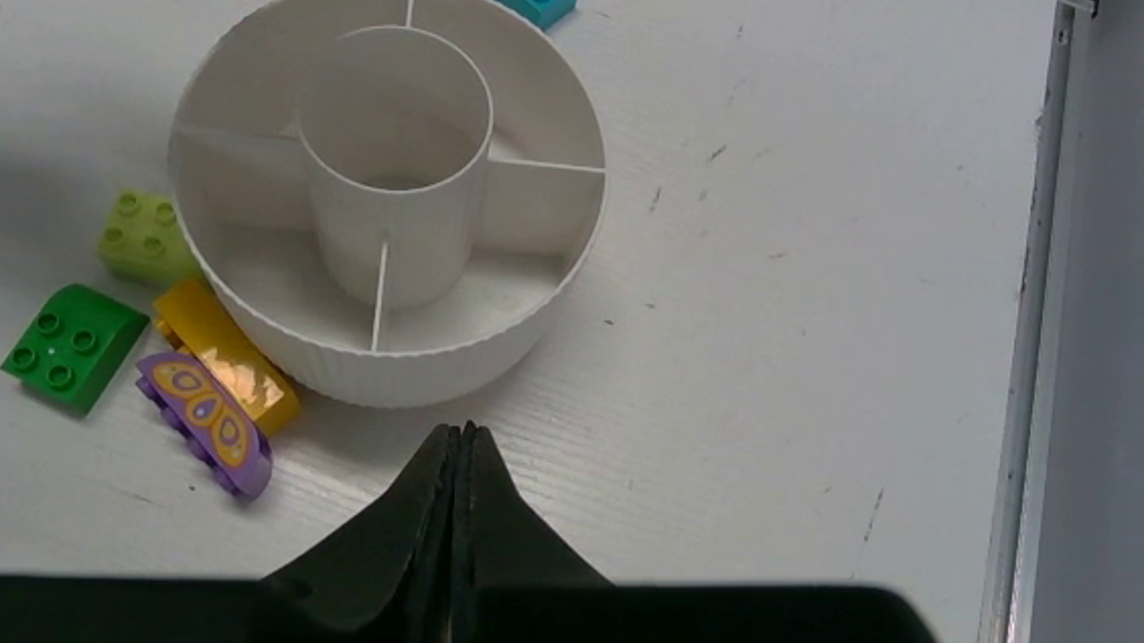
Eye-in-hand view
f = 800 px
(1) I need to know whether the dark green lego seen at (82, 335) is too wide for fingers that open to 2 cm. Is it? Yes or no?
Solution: Yes.
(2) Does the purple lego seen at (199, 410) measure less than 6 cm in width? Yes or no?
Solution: Yes.
